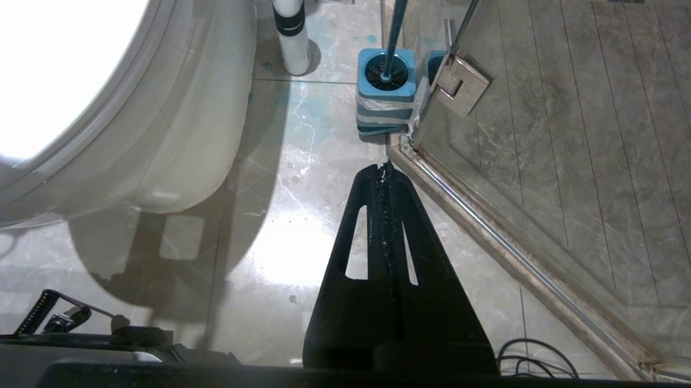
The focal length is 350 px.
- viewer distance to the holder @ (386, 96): 56.5 centimeters
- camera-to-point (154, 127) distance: 30.7 centimeters
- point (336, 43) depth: 80.9 centimeters
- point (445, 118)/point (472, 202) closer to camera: point (445, 118)
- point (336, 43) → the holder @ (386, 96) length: 32.3 centimeters
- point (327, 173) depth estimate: 70.8 centimeters
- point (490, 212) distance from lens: 61.9 centimeters
